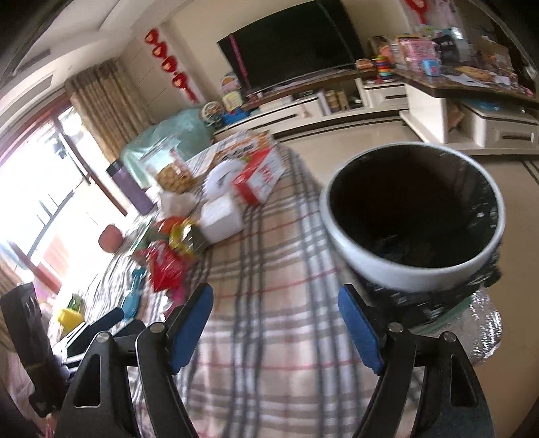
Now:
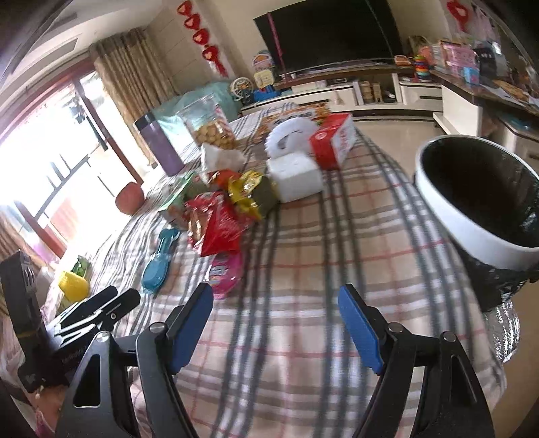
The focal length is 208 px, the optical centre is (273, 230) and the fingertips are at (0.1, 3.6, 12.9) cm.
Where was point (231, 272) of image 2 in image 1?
[174, 304]
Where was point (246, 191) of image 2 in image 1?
[182, 237]
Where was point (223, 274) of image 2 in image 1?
[170, 306]
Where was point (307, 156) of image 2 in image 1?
[231, 199]
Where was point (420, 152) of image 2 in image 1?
[331, 178]
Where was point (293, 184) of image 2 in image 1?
[216, 228]
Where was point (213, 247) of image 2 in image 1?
[162, 285]
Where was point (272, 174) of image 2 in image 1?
[202, 220]
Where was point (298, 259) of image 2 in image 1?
[220, 291]
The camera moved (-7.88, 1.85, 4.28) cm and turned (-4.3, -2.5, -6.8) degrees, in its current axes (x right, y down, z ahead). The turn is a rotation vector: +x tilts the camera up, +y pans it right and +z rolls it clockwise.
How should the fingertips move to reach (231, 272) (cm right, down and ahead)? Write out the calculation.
In image 1: (174, 304)
Lens distortion: too large to triangulate
Estimated depth ≈ 19.1 cm
Right of the camera = (x − centre x) × depth ÷ focal length = (231 − 273) × 19.1 ÷ 208 = -3.9 cm
Down from the camera = (y − centre y) × depth ÷ focal length = (272 − 230) × 19.1 ÷ 208 = 3.9 cm
Offset = (right, down, depth) − fingertips = (-3.9, 3.9, 19.1) − (0.1, 3.6, 12.9) = (-4.0, 0.3, 6.2) cm
Would closing now pinch that exact spot? no
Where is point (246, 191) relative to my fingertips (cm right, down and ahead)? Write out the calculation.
In image 1: (182, 237)
Lens distortion: too large to triangulate
Estimated depth ≈ 21.2 cm
Right of the camera ≈ -2.9 cm
Down from the camera ≈ -4.1 cm
Offset = (right, down, depth) − fingertips = (-2.9, -4.1, 21.2) − (0.1, 3.6, 12.9) = (-3.0, -7.7, 8.3) cm
Would closing now pinch that exact spot? no
